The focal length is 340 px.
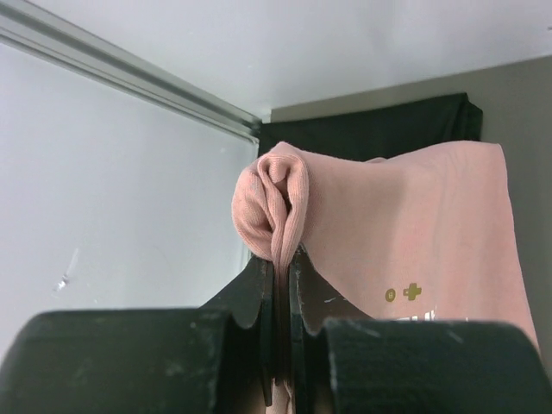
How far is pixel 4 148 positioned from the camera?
0.275m

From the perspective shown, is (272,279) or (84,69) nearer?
(272,279)

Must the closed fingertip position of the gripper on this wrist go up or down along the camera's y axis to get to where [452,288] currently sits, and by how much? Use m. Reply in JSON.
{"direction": "down", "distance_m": 0.035}

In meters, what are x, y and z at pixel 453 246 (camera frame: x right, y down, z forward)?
(0.115, 0.026, 0.223)

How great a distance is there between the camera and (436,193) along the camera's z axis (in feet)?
0.715

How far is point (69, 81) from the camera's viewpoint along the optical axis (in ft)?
1.021

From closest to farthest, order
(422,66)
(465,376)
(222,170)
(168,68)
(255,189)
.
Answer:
1. (465,376)
2. (255,189)
3. (422,66)
4. (168,68)
5. (222,170)

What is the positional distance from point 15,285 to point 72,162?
118 millimetres

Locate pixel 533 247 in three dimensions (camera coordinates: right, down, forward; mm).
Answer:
(197, 31, 259)

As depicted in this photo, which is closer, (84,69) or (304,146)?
(84,69)

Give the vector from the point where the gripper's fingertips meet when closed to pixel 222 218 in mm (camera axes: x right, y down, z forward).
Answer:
(-80, -4, 317)

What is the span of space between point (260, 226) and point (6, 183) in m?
0.271

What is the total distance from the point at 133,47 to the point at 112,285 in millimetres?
240

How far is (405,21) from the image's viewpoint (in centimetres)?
24.8

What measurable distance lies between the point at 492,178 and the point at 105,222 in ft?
1.131

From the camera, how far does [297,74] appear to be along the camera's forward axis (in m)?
0.344

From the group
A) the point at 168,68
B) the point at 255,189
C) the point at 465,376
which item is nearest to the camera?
the point at 465,376

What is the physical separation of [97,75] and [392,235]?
31.1 centimetres

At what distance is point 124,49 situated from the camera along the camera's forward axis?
0.327m

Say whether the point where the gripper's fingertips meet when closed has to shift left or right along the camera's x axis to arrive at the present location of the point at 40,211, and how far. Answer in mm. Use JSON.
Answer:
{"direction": "left", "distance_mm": 214}

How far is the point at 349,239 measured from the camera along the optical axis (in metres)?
0.178

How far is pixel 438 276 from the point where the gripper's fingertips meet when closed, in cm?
12.8

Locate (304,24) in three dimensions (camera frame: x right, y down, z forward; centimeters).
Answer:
(1.9, -14.3, 26.2)

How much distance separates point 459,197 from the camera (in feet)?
0.738

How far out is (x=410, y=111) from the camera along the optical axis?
319mm

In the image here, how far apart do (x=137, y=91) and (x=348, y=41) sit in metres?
0.223

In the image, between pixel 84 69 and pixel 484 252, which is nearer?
pixel 484 252
